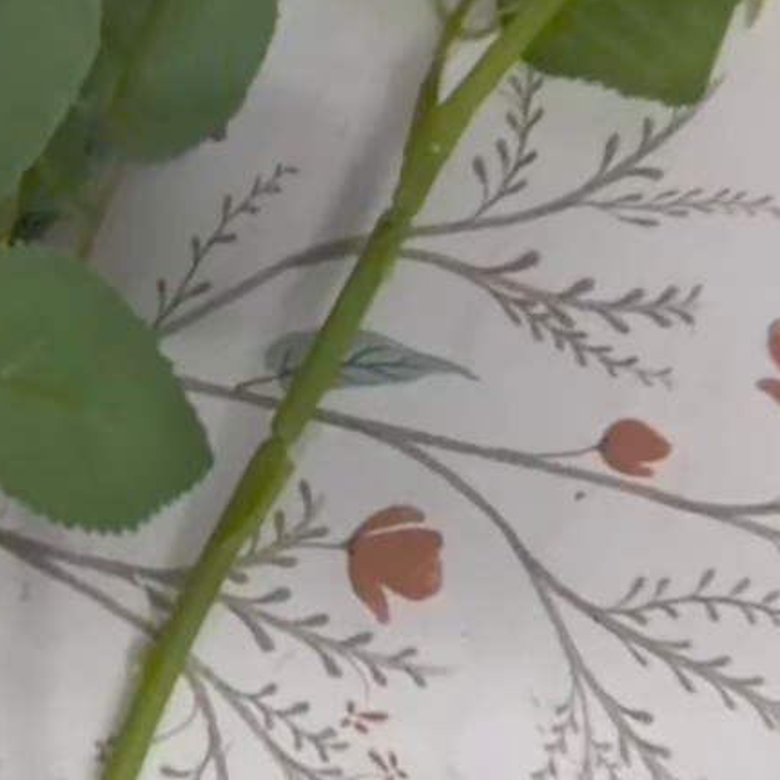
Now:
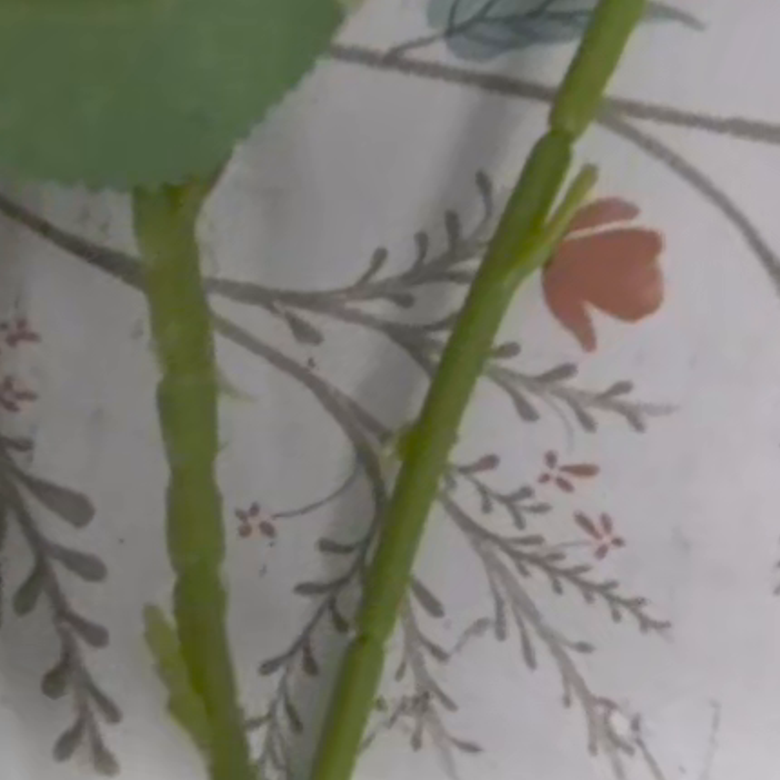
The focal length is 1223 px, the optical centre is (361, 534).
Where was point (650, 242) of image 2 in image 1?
[433, 539]
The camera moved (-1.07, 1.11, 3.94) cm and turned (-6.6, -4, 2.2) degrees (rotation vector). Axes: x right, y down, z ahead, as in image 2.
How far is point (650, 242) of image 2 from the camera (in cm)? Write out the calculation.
Same point in image 1: (433, 539)
Lens distortion: small, but non-square pixels can throw off triangulation
Depth ≈ 14.5 cm
